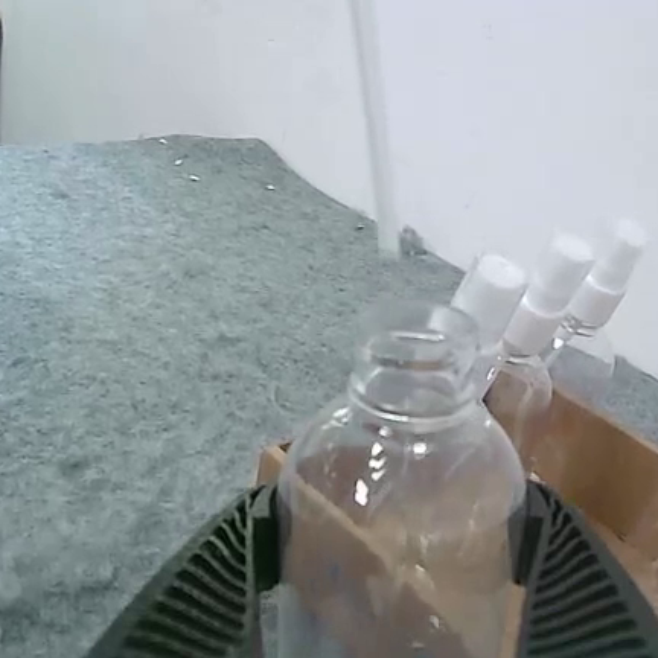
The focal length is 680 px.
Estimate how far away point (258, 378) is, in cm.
38.0
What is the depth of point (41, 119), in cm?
104.4
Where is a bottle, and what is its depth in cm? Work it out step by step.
Position in the image: (402, 485)
Edges: (279, 513), (521, 513)
Apparent size = 521 − 279 = 242 px
Real size ≈ 4.3 cm
Depth = focal length × real size / apparent size = 680 × 4.3 / 242 = 12.1 cm
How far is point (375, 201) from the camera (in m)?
0.634
